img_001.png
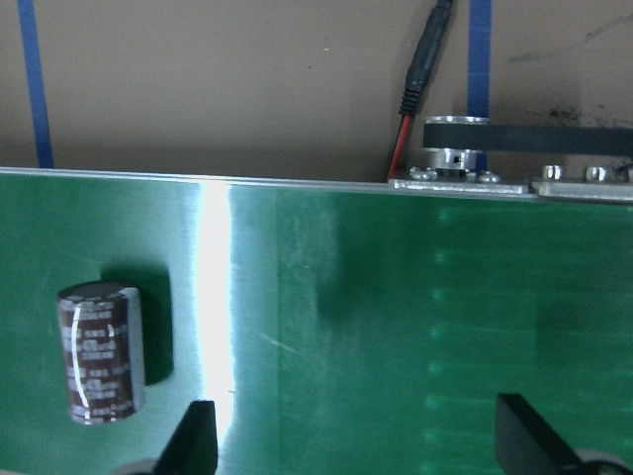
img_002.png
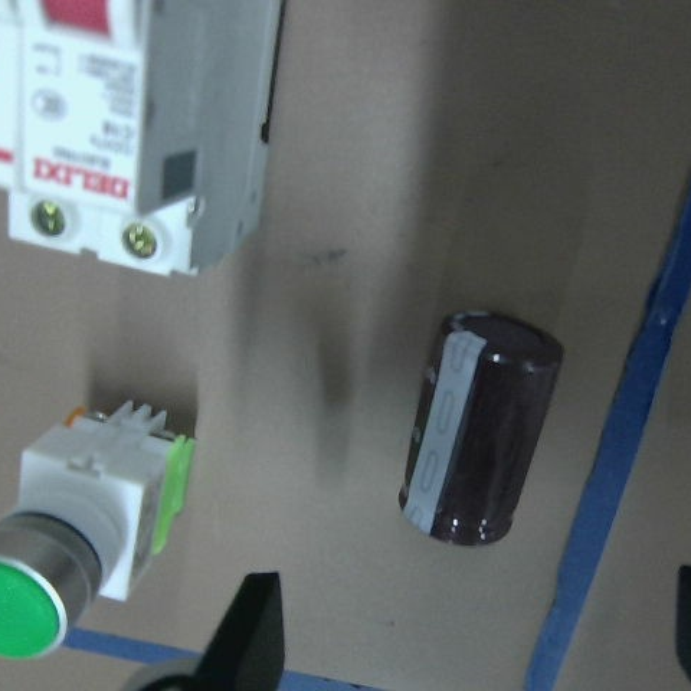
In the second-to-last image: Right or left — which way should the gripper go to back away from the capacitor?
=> right
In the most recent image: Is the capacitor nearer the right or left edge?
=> right
